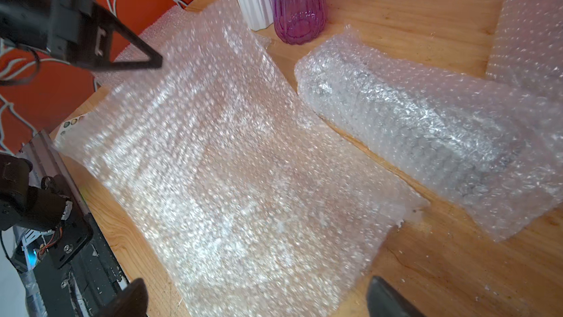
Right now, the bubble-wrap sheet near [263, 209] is 22.7 centimetres from the gripper tips.
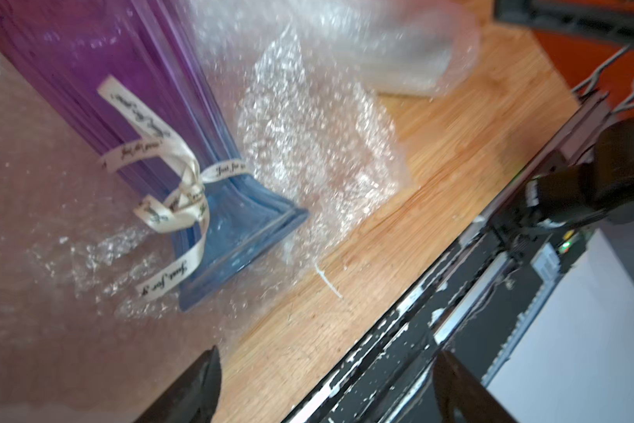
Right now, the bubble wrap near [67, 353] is 20.0 centimetres from the gripper tips.
